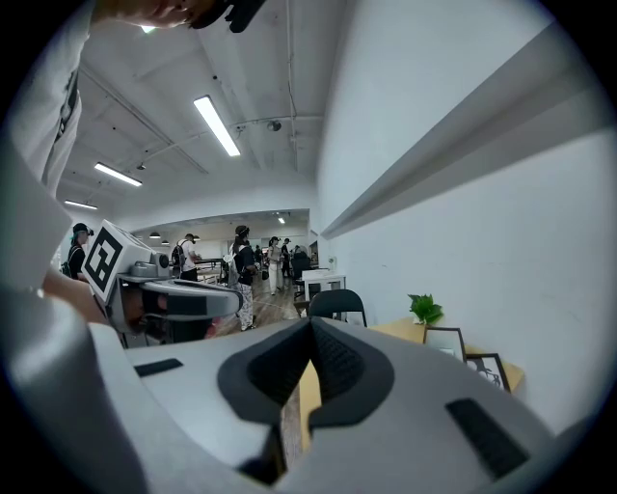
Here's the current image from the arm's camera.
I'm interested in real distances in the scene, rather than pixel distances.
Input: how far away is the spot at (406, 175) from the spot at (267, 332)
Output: around 0.89 m
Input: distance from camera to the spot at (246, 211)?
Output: around 3.58 m
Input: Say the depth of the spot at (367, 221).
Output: around 1.26 m
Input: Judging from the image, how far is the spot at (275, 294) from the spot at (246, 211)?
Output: around 2.49 m
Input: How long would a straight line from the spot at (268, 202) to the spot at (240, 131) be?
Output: around 1.83 m
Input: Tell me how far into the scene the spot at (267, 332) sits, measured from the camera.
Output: around 0.08 m
